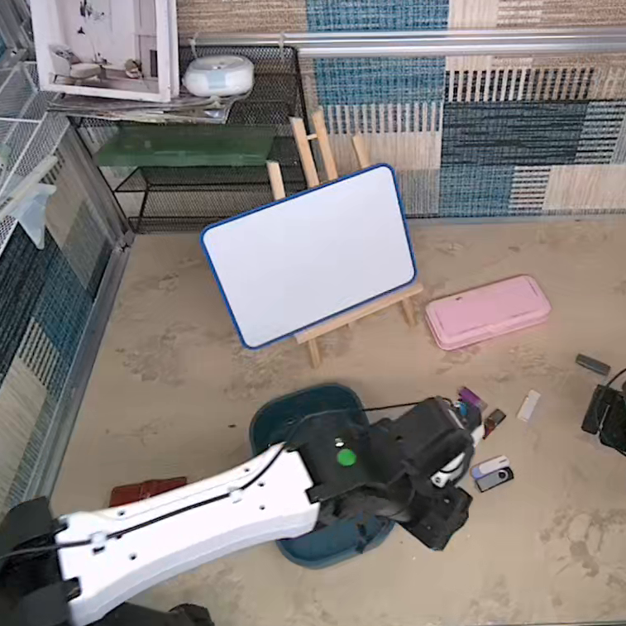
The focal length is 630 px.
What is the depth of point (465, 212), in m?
1.27
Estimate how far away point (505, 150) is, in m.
1.15
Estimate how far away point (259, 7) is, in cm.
92.5
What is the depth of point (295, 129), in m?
0.87
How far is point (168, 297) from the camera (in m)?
1.14
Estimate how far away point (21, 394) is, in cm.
94.3
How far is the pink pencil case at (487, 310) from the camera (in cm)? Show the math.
Edge pixels: (429, 328), (545, 293)
Real span: about 21.4 cm
Span in pixels = sqrt((545 - 429)^2 + (328 - 293)^2) = 121 px
Distance = focal length * real span / span in pixels = 630 * 21.4 / 121 = 111.4 cm
